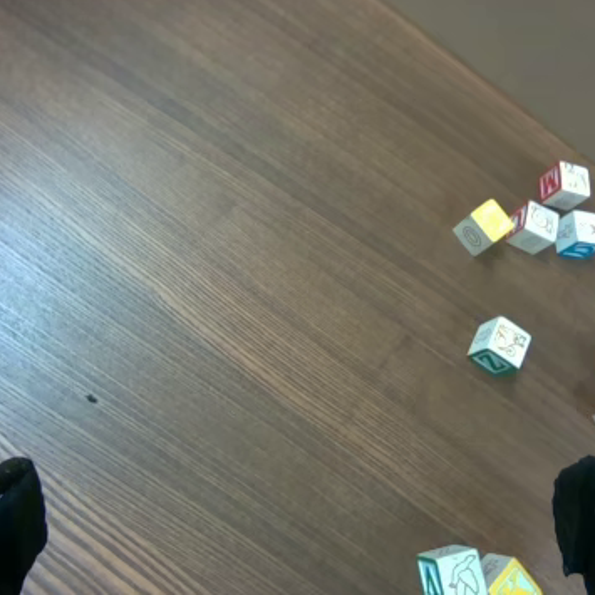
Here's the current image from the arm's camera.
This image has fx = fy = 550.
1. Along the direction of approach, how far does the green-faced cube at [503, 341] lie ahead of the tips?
27.8 cm
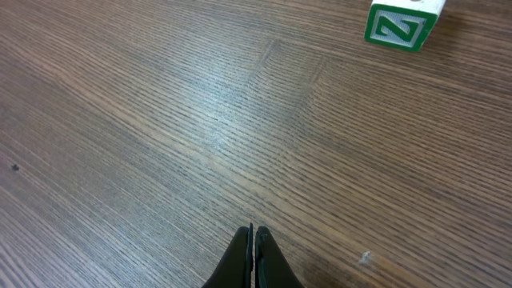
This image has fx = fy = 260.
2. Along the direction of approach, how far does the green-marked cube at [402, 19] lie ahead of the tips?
6.8 cm
